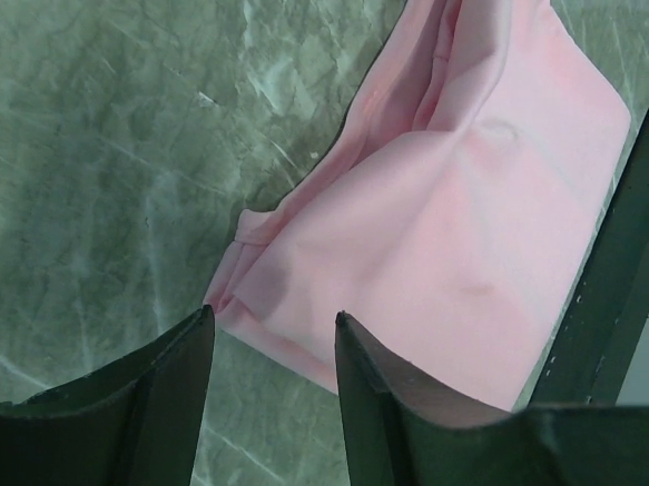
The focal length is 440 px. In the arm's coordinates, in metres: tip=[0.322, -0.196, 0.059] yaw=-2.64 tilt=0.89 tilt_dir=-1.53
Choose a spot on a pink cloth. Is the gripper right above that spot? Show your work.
Pink cloth: pixel (442, 222)
Where the gripper would land: (239, 305)
Gap right in the image: about 0.096 m
Gap up in the image: about 0.034 m
Image right, in the arm's axes = (cos(yaw), sin(yaw)) = (cos(-2.64), sin(-2.64)) = (-0.877, -0.481)
Image up, in the arm's axes = (-sin(yaw), cos(yaw)) = (0.481, -0.877)
Move = gap right * image right + gap up * image up = 0.096 * (-0.877, -0.481) + 0.034 * (0.481, -0.877) = (-0.068, -0.076) m
Goal = tip + move = (0.322, -0.196) + (-0.068, -0.076) = (0.254, -0.272) m
Length of the move = sqrt((-0.068)^2 + (-0.076)^2) = 0.102 m
Lined up (within 0.02 m)? 0.102 >= 0.02, so no
